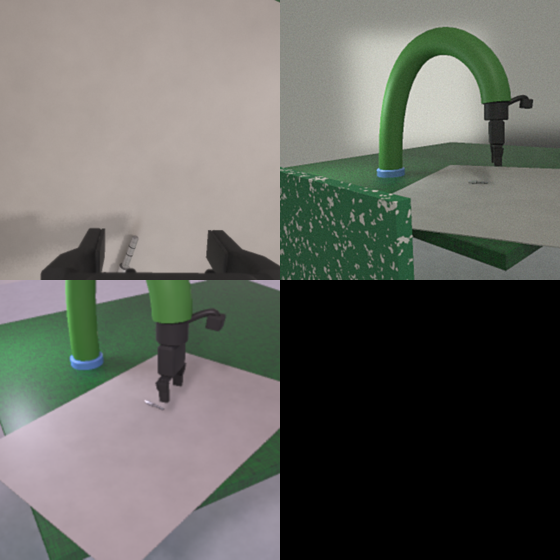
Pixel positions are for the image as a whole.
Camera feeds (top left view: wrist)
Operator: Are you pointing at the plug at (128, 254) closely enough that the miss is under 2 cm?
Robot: nope
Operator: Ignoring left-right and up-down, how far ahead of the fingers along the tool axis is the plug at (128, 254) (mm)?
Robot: 48
